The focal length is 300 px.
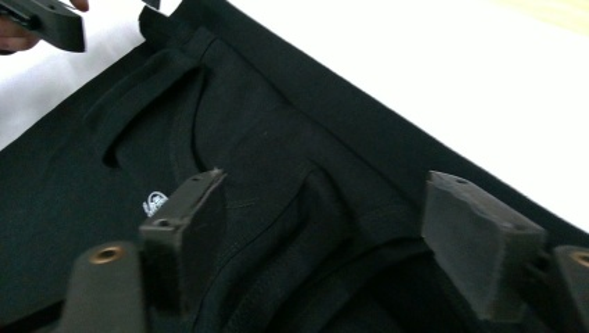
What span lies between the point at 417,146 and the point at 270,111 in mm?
97

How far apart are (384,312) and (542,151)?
11.5cm

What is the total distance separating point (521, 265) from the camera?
0.065 m

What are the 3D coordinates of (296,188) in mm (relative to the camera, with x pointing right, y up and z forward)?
(1, -12, 167)

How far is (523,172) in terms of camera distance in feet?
0.497

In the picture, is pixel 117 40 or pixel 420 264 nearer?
pixel 420 264

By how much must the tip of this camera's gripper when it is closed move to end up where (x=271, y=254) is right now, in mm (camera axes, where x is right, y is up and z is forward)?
(-19, -35, 28)

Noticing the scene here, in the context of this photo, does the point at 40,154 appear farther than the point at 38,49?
No

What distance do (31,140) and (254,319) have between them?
0.266 meters

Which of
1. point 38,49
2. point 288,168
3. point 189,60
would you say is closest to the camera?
point 288,168

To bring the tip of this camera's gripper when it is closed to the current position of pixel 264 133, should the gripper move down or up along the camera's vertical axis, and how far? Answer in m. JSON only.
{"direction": "up", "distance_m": 0.028}

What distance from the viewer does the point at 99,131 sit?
0.800 feet

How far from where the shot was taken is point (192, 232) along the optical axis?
7.1 cm

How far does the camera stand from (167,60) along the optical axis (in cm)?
26.0

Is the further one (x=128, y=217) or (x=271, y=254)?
(x=128, y=217)

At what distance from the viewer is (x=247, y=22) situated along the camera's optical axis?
259 mm

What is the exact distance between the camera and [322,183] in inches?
6.27

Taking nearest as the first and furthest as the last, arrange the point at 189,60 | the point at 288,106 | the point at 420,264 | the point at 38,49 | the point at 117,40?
the point at 420,264 < the point at 288,106 < the point at 189,60 < the point at 117,40 < the point at 38,49

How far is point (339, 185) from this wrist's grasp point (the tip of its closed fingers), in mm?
52

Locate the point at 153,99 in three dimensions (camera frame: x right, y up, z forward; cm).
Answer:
(-11.3, 5.4, 24.1)

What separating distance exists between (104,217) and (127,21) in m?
0.230

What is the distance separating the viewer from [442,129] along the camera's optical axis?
0.568 feet

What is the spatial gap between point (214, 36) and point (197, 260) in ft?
0.768

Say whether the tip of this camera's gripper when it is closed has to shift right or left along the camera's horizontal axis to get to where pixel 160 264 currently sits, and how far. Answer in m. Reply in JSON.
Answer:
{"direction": "left", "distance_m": 0.038}

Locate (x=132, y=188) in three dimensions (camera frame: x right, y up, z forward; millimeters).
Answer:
(-111, -15, 207)

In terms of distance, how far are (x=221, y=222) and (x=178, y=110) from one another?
6.49 inches

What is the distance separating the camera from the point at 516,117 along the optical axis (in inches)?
6.51
